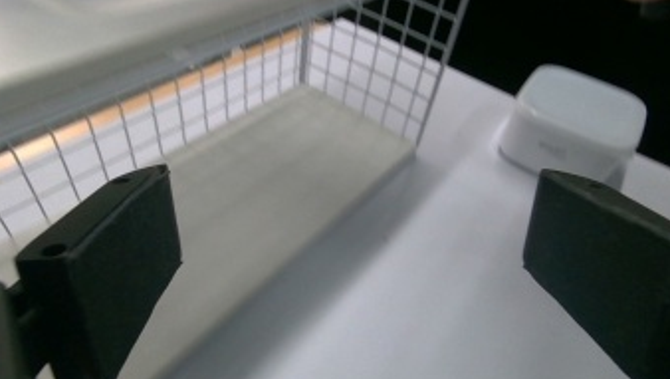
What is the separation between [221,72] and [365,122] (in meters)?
0.184

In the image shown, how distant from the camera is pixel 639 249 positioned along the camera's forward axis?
2.97 inches

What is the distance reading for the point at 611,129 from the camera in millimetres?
404

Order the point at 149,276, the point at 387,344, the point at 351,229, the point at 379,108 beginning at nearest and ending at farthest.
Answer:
1. the point at 149,276
2. the point at 387,344
3. the point at 351,229
4. the point at 379,108

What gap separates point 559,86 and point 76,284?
48.4 centimetres

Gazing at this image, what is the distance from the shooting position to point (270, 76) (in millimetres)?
496

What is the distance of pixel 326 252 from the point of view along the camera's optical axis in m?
0.337

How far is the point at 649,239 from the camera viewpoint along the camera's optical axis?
0.074m

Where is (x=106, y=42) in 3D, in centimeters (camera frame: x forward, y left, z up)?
(13.0, 7.0, 4.5)

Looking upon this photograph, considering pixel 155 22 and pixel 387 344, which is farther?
pixel 387 344

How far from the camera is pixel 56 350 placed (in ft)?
0.226

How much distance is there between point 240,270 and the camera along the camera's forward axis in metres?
0.297

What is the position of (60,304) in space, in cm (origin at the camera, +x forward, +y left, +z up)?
(6.6, 4.4, -1.8)

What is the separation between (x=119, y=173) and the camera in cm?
35.8

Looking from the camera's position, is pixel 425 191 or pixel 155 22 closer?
pixel 155 22

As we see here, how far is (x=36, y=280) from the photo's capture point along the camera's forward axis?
0.213 ft

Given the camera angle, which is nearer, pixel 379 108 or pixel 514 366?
pixel 514 366

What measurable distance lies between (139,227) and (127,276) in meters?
0.010

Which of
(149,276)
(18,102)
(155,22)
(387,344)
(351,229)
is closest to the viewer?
(149,276)

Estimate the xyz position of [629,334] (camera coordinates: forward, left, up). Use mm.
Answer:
(77, -53, -26)

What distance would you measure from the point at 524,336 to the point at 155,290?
0.292 m

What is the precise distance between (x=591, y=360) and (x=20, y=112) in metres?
0.356

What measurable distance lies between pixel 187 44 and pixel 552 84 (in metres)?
0.410
